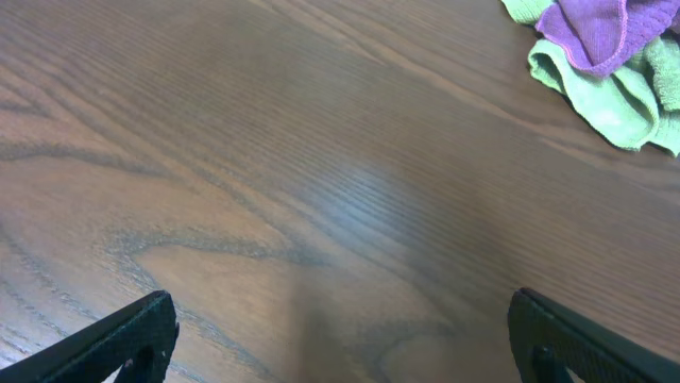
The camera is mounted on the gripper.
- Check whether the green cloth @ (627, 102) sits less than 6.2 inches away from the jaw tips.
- no
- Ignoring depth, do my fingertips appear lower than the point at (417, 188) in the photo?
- Yes.
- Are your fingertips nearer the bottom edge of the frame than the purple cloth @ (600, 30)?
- Yes.
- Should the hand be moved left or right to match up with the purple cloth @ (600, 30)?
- That's right.
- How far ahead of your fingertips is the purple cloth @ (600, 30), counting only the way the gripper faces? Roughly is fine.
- About 0.25 meters.
